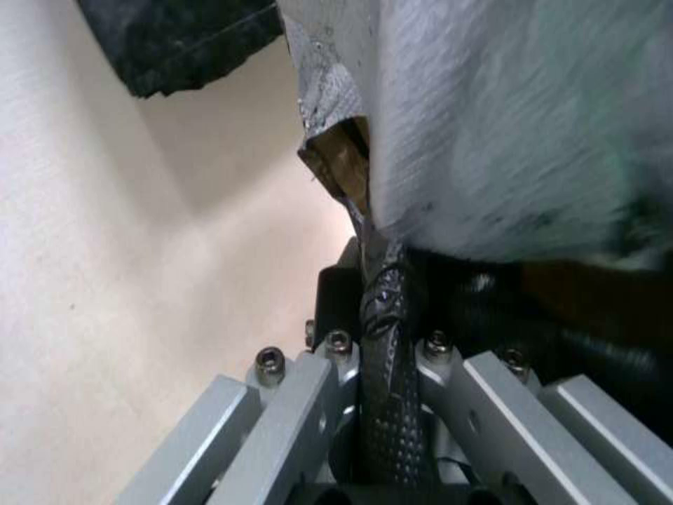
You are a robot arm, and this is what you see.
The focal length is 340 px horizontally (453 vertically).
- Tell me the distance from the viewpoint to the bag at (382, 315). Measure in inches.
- Close to 4.0 in.
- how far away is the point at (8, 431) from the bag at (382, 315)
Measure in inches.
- Around 11.2 in.
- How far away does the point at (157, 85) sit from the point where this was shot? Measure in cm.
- Roughly 15.5 cm from the viewpoint.
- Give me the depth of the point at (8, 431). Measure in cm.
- Roughly 23.3 cm.
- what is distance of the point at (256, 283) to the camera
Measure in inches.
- 12.5 in from the camera.
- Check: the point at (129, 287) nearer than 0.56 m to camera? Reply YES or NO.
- YES
